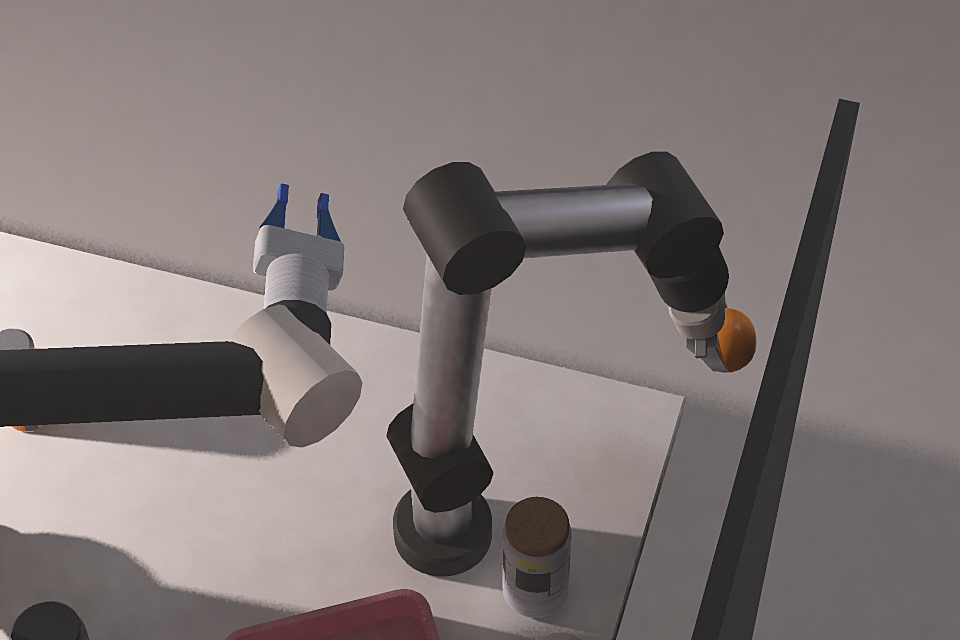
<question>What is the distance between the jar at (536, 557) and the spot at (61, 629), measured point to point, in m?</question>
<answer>The distance is about 0.48 m.</answer>
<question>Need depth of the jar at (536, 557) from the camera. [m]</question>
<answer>Maybe 2.12 m.</answer>
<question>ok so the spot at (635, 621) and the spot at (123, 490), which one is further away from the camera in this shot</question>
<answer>It would be the spot at (635, 621).</answer>
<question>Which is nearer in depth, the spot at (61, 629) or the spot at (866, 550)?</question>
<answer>Going with the spot at (61, 629).</answer>
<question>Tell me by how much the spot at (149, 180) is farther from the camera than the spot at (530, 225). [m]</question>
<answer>My estimate is 1.89 m.</answer>
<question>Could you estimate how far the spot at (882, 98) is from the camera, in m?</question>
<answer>The depth is 3.87 m.</answer>
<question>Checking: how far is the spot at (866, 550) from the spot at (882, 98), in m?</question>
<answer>approx 0.97 m</answer>
